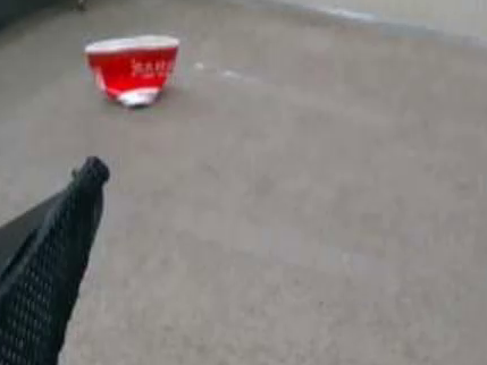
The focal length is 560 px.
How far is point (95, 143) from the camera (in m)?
0.870
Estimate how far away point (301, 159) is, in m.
0.879
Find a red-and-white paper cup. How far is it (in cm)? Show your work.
Position in the image: (129, 67)
Edges: (94, 75), (173, 68)
Apparent size = sqrt((173 - 94)^2 + (75 - 68)^2) = 79 px
Actual size: about 13.4 cm
Depth = focal length * actual size / apparent size = 560 * 13.4 / 79 = 95.0 cm
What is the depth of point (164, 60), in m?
0.975
